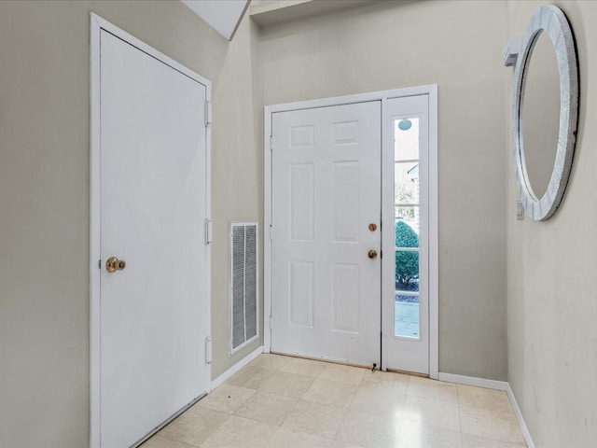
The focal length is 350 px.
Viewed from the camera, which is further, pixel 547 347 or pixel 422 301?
pixel 422 301

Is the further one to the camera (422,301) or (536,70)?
(422,301)

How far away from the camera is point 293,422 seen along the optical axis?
6.58ft

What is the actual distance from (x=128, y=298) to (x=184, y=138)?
969 mm

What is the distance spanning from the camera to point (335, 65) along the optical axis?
2883 millimetres

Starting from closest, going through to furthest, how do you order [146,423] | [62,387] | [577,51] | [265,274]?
[577,51], [62,387], [146,423], [265,274]

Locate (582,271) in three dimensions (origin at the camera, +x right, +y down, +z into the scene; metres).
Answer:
(0.93, 0.15, 1.15)

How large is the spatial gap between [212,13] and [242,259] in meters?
1.71

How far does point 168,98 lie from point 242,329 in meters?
1.74

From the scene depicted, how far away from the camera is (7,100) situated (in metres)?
1.26

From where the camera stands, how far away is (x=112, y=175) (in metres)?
1.65

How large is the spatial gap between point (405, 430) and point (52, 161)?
2.16 metres

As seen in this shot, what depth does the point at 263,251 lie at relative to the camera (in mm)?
3076

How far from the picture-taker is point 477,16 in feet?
8.14

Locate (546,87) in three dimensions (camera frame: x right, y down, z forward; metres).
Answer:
(1.06, -0.58, 1.50)

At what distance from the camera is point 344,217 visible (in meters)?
2.83

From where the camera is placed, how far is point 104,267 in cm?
161

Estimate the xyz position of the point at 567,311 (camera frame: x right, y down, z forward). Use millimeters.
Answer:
(967, 313, 1266)

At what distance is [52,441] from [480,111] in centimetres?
300

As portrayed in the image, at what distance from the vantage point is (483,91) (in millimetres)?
2463

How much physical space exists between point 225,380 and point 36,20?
2.27 m

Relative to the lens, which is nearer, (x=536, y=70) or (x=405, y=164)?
(x=536, y=70)

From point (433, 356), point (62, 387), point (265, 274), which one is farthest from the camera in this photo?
point (265, 274)
